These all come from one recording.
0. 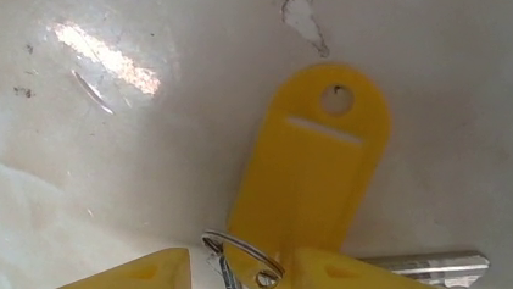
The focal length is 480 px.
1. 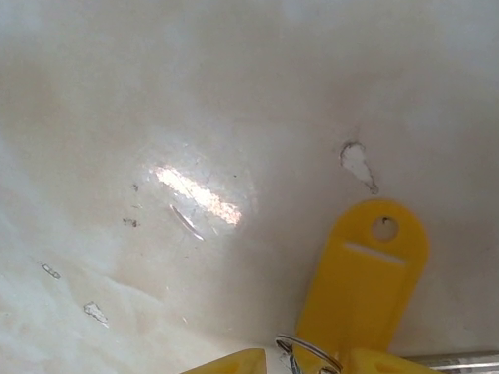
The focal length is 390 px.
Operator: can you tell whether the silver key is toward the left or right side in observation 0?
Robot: Right.
